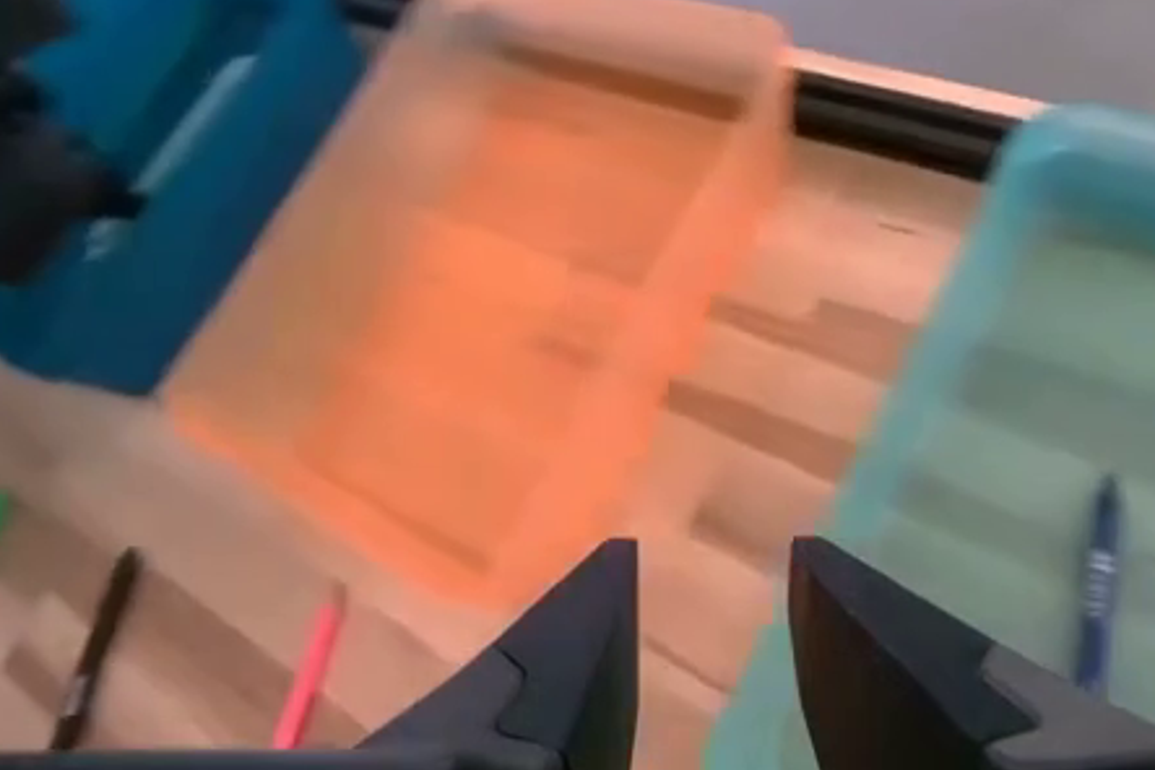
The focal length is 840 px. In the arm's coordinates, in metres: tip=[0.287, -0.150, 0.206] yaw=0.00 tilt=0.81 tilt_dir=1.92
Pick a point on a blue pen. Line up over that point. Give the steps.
Blue pen: pixel (1096, 584)
Going straight down, the gripper lands at: (884, 701)
Offset right in the picture ≈ 0.074 m
Offset up in the picture ≈ 0.036 m
Picture right, in the arm's axes = (cos(yaw), sin(yaw)) = (cos(0.00), sin(0.00)) = (1.000, 0.000)
Picture up, in the arm's axes = (-sin(yaw), cos(yaw)) = (0.000, 1.000)
Move = offset right × picture right + offset up × picture up = 0.074 × (1.000, 0.000) + 0.036 × (0.000, 1.000) = (0.074, 0.036) m
New position = tip + move = (0.287, -0.150) + (0.074, 0.036) = (0.361, -0.114) m
Length of the move = √(0.074² + 0.036²) = 0.082 m
Lined up to begin with (within 0.02 m)? 0.082 ≥ 0.02, so no
